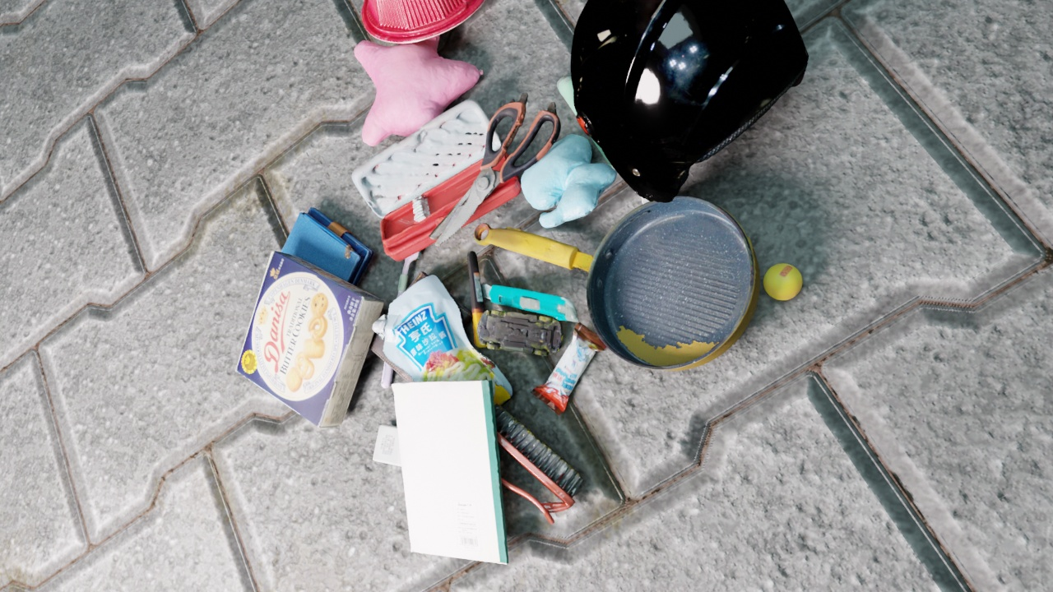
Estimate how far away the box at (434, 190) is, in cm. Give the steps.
Endpoints: (358, 191), (487, 118)
Physical size ≈ 19.4 cm
Size in pixels = √((487 - 358)² + (191 - 118)²) = 148 px
Focal length ≈ 750 px
Distance = focal length · physical size / size in pixels = 750 · 19.4 / 148 = 98.3 cm
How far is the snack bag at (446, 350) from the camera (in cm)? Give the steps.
Endpoints: (418, 280), (501, 404)
Physical size ≈ 18.5 cm
Size in pixels = √((501 - 418)² + (404 - 280)²) = 149 px
Distance = focal length · physical size / size in pixels = 750 · 18.5 / 149 = 93.1 cm
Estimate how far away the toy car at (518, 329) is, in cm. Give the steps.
Endpoints: (476, 326), (562, 337)
Physical size ≈ 10.5 cm
Size in pixels = √((562 - 476)² + (337 - 326)²) = 87 px
Distance = focal length · physical size / size in pixels = 750 · 10.5 / 87 = 90.5 cm
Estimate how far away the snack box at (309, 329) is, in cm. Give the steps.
Endpoints: (331, 274), (284, 403)
Physical size ≈ 18.4 cm
Size in pixels = √((331 - 284)² + (403 - 274)²) = 137 px
Distance = focal length · physical size / size in pixels = 750 · 18.4 / 137 = 100.7 cm
